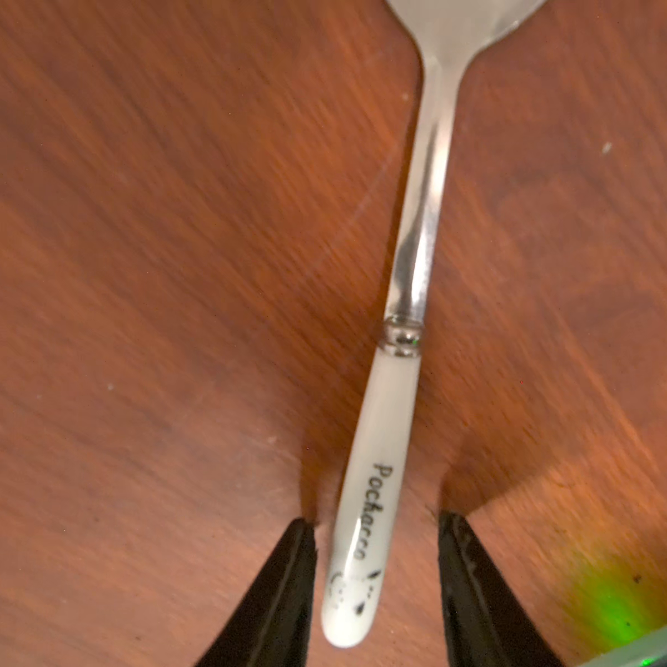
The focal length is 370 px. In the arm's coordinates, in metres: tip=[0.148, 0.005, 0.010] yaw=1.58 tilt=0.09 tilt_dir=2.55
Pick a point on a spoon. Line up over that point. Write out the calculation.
Spoon: at (374, 490)
Spot straight below the gripper: (383, 540)
Gap right in the picture ≈ -0.003 m
Gap up in the picture ≈ 0.023 m
Picture right, in the arm's axes = (cos(yaw), sin(yaw)) = (cos(1.58), sin(1.58)) = (-0.009, 1.000)
Picture up, in the arm's axes = (-sin(yaw), cos(yaw)) = (-1.000, -0.009)
Move = gap right · picture right + gap up · picture up = -0.003 · (-0.009, 1.000) + 0.023 · (-1.000, -0.009) = (-0.023, -0.003) m
Target = tip + move = (0.148, 0.005) + (-0.023, -0.003) = (0.125, 0.002) m
Distance to move = √((-0.023)² + (-0.003)²) = 0.023 m
Lined up already (within 0.02 m)? 0.023 ≥ 0.02, so no
